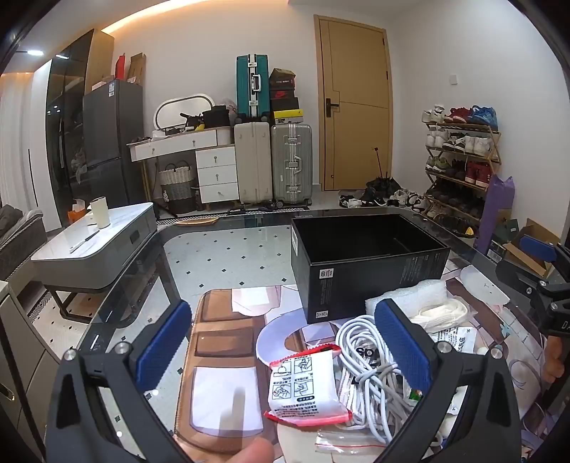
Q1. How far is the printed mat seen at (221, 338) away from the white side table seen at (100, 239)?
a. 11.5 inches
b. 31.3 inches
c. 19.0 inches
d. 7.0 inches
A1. b.

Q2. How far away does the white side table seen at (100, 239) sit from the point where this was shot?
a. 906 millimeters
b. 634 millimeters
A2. b.

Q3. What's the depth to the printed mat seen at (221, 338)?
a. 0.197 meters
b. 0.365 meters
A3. a.

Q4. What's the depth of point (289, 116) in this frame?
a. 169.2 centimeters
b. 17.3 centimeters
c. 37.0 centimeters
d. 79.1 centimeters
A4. a.

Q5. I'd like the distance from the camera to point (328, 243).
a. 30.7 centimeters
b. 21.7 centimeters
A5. a.

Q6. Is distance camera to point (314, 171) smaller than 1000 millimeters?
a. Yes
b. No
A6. b.

